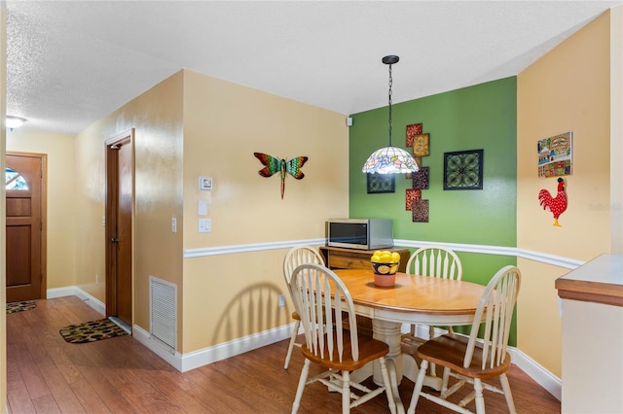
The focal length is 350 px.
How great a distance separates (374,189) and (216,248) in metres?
1.81

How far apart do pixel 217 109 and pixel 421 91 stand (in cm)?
185

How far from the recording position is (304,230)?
360cm

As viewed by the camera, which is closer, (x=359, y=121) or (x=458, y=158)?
(x=458, y=158)

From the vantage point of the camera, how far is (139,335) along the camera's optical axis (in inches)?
128

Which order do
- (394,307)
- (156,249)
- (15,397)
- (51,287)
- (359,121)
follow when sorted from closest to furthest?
(394,307)
(15,397)
(156,249)
(359,121)
(51,287)

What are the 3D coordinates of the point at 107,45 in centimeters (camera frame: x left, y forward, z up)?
(133, 229, 106)

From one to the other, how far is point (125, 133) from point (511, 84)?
11.7ft

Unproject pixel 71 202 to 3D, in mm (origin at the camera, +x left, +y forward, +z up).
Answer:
(3426, 5012, 63)

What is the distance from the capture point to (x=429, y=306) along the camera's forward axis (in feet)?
6.03

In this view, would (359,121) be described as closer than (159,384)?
No

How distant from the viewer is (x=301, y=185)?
3.57m

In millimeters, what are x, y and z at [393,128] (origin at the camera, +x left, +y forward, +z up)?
(-851, 3633, 811)

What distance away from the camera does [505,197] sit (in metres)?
2.88

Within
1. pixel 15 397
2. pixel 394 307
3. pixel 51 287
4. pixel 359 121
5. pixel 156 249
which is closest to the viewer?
pixel 394 307

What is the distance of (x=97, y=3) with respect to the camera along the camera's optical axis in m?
1.81

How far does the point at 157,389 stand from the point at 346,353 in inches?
55.7

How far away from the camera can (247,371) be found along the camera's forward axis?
2.67m

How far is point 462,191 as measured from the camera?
3143 mm

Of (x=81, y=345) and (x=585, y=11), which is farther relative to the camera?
(x=81, y=345)

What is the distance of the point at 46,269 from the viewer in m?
4.80

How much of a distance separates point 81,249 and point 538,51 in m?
5.52

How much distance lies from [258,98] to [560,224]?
100 inches
